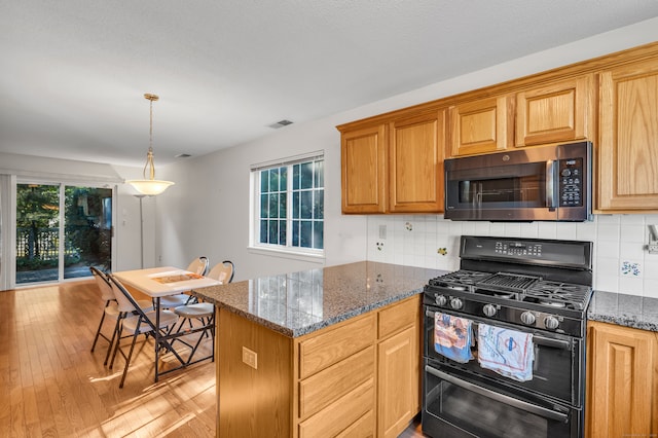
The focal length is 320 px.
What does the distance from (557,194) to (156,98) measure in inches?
126

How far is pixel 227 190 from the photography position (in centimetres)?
502

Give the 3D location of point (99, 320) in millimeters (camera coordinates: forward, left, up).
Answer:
(4090, 2920, -1287)

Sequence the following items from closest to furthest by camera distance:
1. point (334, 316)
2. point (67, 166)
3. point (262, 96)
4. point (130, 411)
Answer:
point (334, 316) < point (130, 411) < point (262, 96) < point (67, 166)

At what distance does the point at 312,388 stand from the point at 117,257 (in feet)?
22.5

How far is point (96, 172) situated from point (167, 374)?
17.4ft

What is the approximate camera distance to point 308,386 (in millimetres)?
1334

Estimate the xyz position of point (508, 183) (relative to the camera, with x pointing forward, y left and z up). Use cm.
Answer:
(196, -109, 22)

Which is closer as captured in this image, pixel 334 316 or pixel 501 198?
pixel 334 316

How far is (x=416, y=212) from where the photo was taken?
2.35 m

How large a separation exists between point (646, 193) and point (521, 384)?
1110 millimetres

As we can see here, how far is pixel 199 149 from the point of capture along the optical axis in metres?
5.14

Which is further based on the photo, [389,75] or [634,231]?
[389,75]

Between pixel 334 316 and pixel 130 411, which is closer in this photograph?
pixel 334 316

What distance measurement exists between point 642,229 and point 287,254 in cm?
318

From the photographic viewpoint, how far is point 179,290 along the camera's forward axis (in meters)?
2.75

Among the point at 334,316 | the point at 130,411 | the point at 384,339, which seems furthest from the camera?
the point at 130,411

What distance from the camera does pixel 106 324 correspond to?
391cm

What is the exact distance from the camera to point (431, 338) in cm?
196

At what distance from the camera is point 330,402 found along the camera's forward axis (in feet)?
4.74

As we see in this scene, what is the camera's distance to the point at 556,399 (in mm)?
1538

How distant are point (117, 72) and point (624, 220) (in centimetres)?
350

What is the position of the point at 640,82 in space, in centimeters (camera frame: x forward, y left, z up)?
(157, -152, 67)
